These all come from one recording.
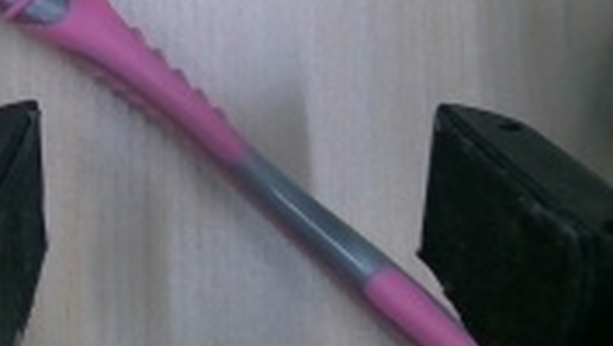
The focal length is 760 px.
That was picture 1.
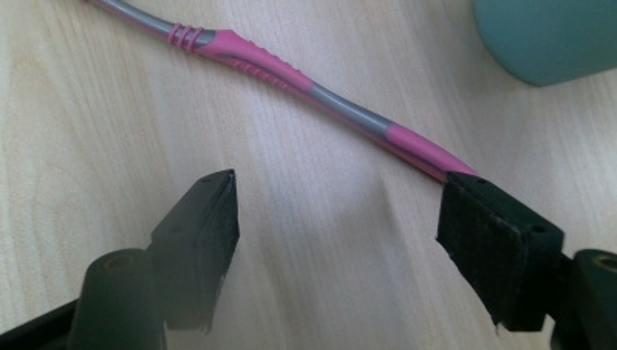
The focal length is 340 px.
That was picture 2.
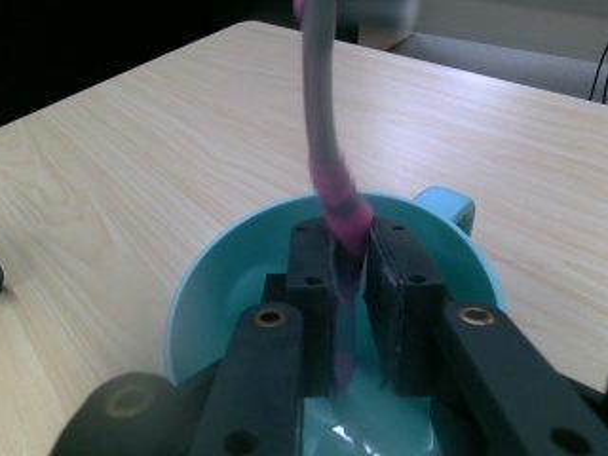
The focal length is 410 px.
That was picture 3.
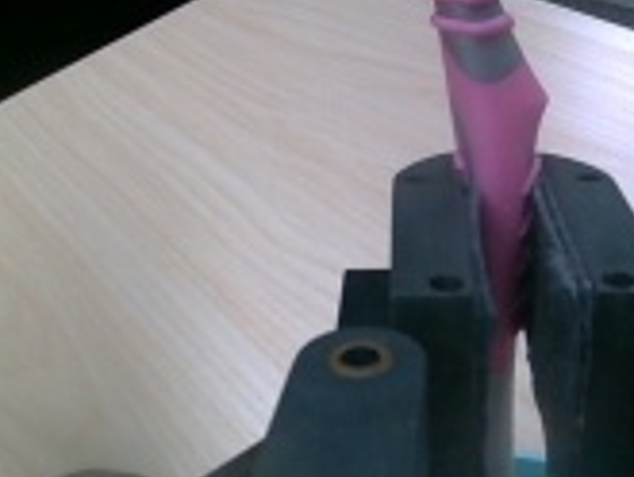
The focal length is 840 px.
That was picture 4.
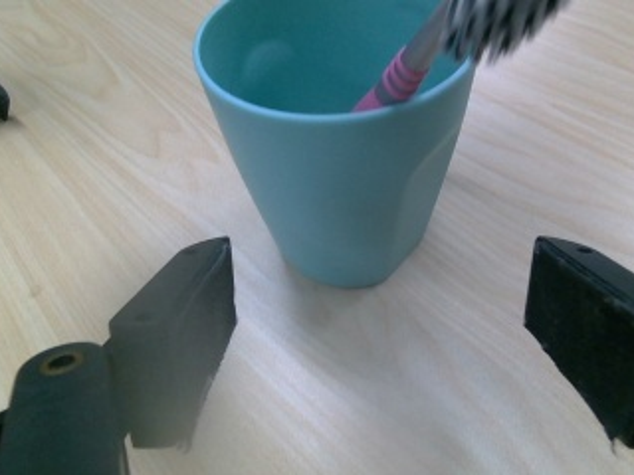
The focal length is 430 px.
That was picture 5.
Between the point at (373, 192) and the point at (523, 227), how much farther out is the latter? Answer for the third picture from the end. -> My estimate is 11.4 centimeters.
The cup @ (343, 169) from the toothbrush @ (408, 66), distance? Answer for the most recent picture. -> Estimated: 3.3 centimeters.
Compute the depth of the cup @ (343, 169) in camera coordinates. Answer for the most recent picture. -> It's about 11.8 centimeters away.
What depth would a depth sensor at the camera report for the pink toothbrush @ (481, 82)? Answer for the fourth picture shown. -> Somewhere near 9.2 centimeters.
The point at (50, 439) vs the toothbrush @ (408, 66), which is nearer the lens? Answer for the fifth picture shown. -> I'd say the point at (50, 439).
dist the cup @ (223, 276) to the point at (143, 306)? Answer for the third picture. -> The distance is about 13.6 centimeters.
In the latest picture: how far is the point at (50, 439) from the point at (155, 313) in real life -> They're about 2.2 centimeters apart.
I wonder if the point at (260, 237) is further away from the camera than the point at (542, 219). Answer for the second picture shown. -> yes
